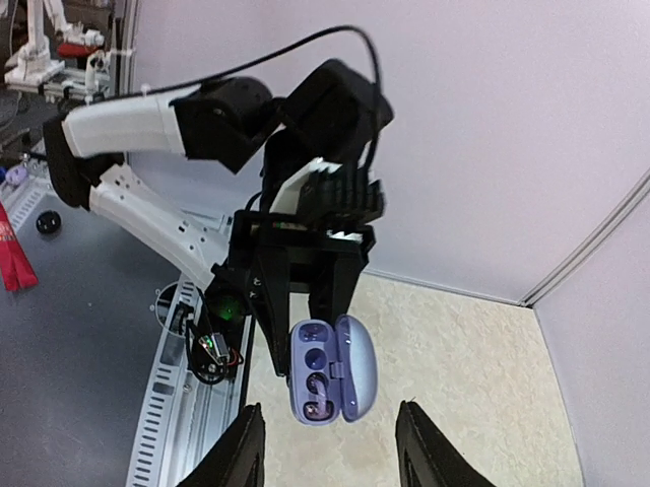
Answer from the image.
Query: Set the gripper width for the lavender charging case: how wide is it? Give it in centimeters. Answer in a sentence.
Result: The lavender charging case measures 4.7 centimeters across.
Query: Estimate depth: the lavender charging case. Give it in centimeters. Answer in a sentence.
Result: From the viewpoint of this photo, the lavender charging case is 18.5 centimeters away.
